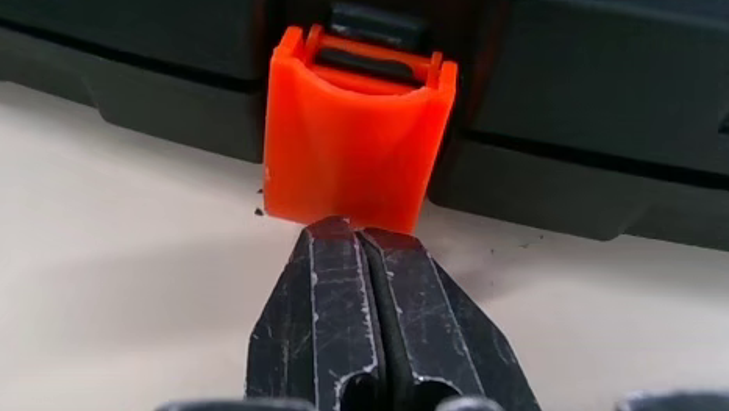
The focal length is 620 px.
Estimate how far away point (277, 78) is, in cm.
9.4
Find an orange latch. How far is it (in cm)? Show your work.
Location: (358, 133)
Edges: (266, 115), (437, 152)
Span in the image = √((437 − 266)² + (152 − 115)²) = 175 px
Physical span ≈ 2.8 cm
Distance = focal length × physical span / span in the image = 620 × 2.8 / 175 = 9.9 cm
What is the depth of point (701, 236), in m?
0.127
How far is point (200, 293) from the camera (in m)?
0.120
